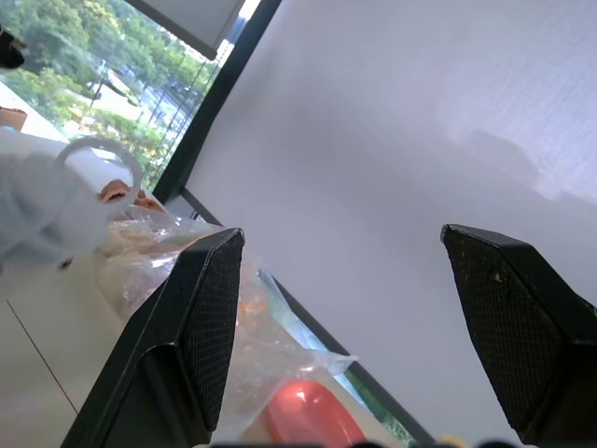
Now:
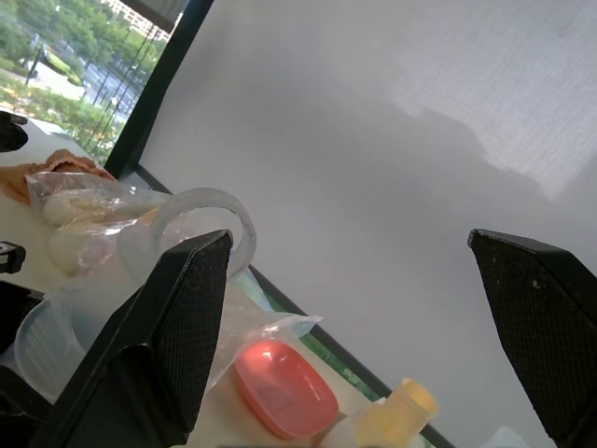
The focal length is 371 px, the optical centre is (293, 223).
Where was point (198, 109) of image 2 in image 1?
[244, 136]
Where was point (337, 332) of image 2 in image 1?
[374, 369]
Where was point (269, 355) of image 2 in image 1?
[302, 395]
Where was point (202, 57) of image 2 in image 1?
[251, 86]
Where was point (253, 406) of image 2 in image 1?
out of view
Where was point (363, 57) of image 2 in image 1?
[411, 89]
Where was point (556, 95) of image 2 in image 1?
out of view
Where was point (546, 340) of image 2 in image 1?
on the gripper
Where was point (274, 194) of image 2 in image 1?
[316, 223]
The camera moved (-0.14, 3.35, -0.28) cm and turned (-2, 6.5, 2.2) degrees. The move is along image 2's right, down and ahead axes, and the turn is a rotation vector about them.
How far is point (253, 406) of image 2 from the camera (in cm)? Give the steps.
In image 1: out of view, so can't triangulate
Depth ≈ 40.6 cm
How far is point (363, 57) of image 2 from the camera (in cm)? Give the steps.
In image 1: (411, 89)
Lens distortion: small
Without the rotation = (411, 89) rotated by (2, -6.5, -2.2) degrees = (362, 75)
Disparity in y = 75 − 57 = 18 px
Pixels from centre = 75 − 223 = -148 px
Depth = (focal length × move down − pixels from centre × move ahead) ÷ disparity = (371 × 3.35 − (-148) × (-0.28)) ÷ 18 = (1242.85 − 41.44) ÷ 18 = 1201.41 ÷ 18 = 66.7 cm
